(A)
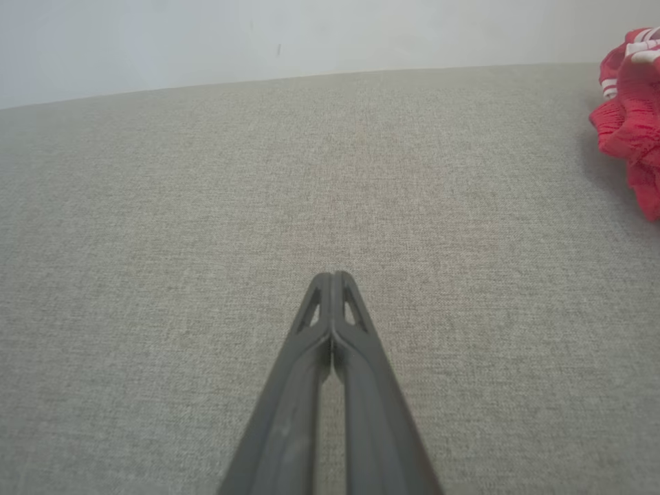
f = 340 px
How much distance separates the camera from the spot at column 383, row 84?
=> The spot at column 383, row 84 sits about 0.328 m away.
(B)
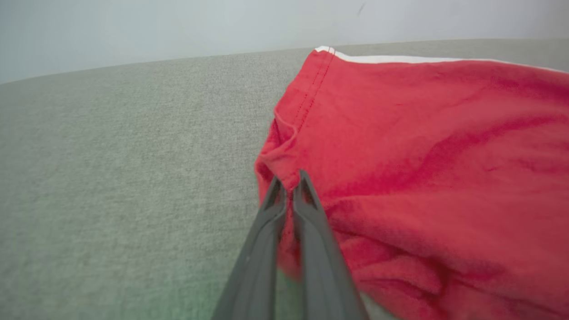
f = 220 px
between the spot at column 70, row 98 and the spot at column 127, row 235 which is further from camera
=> The spot at column 70, row 98 is the farther one.
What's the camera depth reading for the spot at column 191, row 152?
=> 0.131 m or so.
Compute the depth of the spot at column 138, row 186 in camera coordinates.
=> Somewhere near 0.115 m.
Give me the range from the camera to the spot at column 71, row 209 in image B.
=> 0.106 m, roughly.
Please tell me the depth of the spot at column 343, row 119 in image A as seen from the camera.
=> That's 0.273 m.
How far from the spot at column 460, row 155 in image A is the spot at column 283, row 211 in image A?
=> approx 0.120 m
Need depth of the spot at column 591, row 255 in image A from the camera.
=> That's 0.153 m.
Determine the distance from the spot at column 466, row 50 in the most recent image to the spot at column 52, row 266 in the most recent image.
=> Just about 0.388 m.
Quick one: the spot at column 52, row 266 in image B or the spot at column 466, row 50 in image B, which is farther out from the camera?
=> The spot at column 466, row 50 in image B is further away.
